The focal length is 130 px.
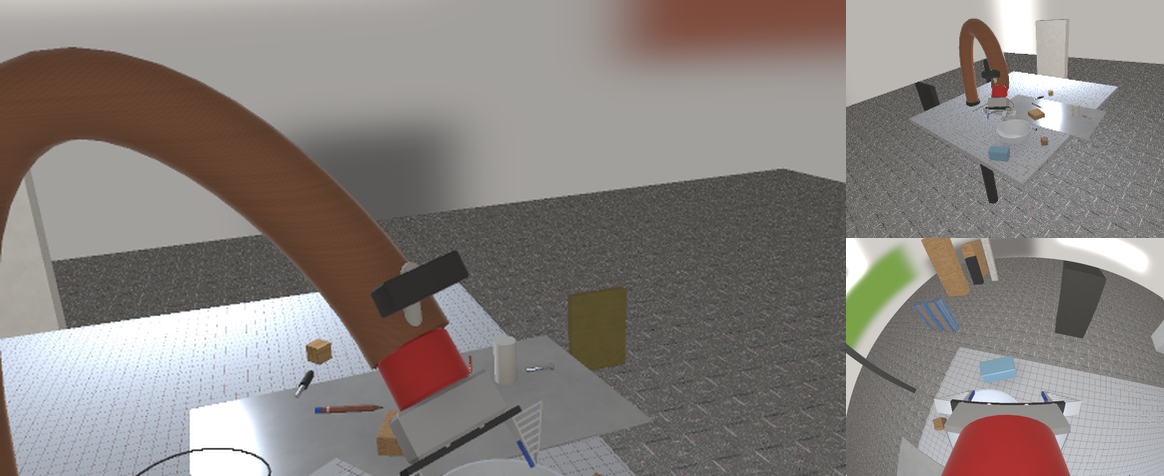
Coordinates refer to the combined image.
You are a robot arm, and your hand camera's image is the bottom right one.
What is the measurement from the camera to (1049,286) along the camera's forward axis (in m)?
2.030

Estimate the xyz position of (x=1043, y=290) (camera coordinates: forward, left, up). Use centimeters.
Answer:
(198.9, -68.3, 118.6)

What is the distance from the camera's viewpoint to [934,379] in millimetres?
1425

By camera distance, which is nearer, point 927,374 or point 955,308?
point 927,374

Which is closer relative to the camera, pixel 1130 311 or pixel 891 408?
pixel 891 408

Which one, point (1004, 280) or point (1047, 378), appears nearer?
point (1047, 378)

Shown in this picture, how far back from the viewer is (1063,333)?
1425 millimetres

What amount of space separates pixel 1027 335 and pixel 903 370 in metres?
1.993

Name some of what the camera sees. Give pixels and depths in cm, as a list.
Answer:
- block (997, 369): 27.6 cm

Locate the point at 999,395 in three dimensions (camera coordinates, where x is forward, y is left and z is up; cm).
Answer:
(24.5, 1.1, -7.5)

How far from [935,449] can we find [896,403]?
6.138 ft

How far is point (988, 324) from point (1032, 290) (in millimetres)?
1085

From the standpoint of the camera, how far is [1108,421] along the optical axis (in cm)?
20.5

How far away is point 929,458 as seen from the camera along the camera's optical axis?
22.0 centimetres

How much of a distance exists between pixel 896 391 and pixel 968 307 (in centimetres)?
185.2

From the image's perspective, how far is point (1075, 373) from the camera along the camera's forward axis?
0.285 m

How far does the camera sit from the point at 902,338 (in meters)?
2.056

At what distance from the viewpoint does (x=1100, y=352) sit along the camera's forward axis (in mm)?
1242
